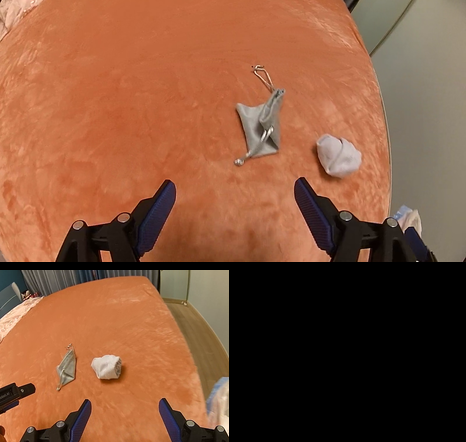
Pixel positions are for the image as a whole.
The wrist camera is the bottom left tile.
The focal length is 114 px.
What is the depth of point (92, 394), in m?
0.256
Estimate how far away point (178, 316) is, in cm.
125.8
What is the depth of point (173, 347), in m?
0.313
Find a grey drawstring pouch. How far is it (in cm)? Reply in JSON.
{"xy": [67, 369], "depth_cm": 27.7}
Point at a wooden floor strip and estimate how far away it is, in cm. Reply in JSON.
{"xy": [198, 331], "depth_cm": 108.5}
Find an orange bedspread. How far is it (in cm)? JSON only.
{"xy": [124, 322], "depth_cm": 39.5}
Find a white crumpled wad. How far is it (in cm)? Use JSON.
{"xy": [107, 366], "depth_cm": 23.8}
